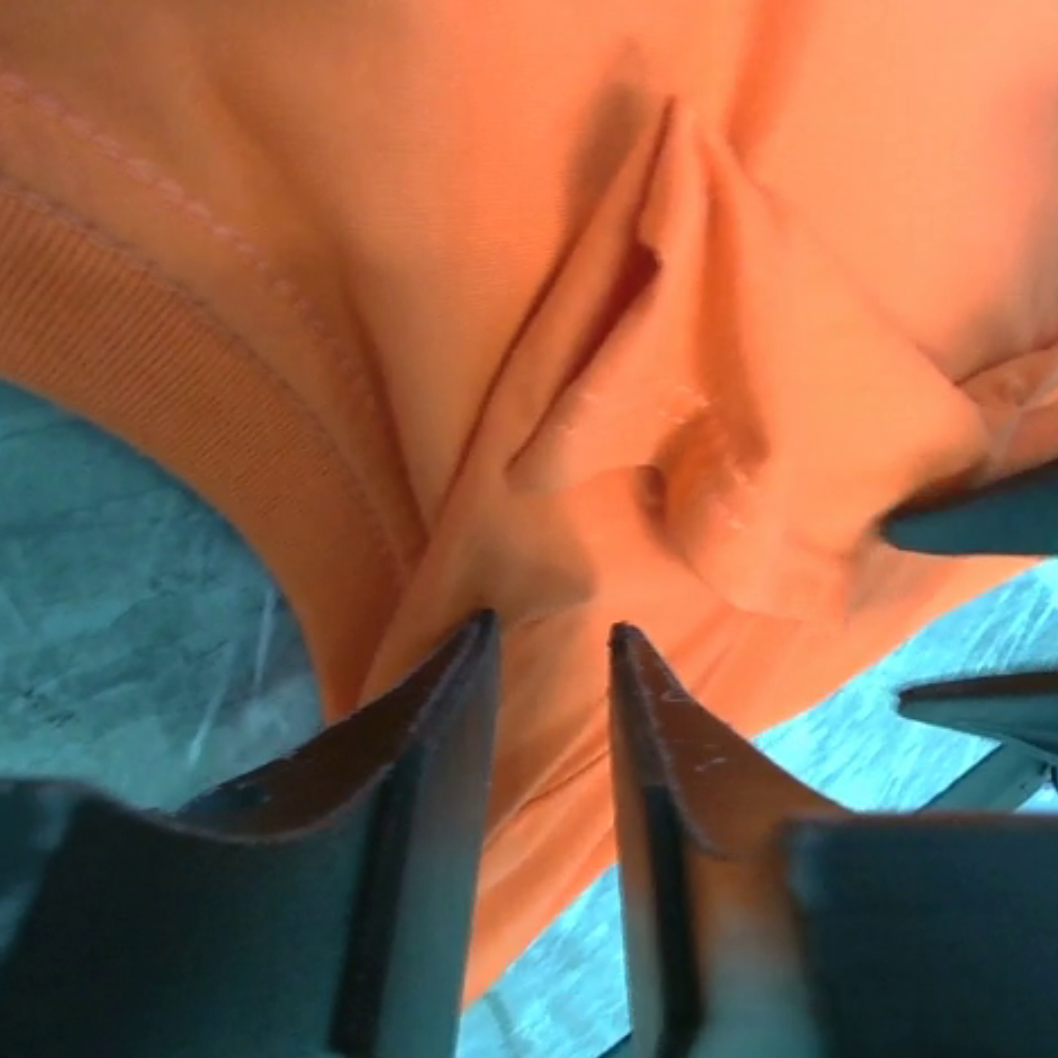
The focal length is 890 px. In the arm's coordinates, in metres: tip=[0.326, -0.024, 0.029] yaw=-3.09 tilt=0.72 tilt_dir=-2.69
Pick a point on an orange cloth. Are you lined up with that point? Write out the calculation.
Orange cloth: at (569, 310)
Where the gripper would land if lowered straight down: (525, 615)
Error right in the picture: about 0.011 m
Error up in the picture: about 0.053 m
Picture right, in the arm's axes = (cos(yaw), sin(yaw)) = (cos(-3.09), sin(-3.09)) = (-0.999, -0.052)
Picture up, in the arm's axes = (-sin(yaw), cos(yaw)) = (0.052, -0.999)
Move = error right * picture right + error up * picture up = 0.011 * (-0.999, -0.052) + 0.053 * (0.052, -0.999) = (-0.008, -0.054) m
Target = tip + move = (0.326, -0.024) + (-0.008, -0.054) = (0.318, -0.078) m
Length of the move = sqrt((-0.008)^2 + (-0.054)^2) = 0.055 m
Lined up (within 0.02 m)? 0.055 >= 0.02, so no
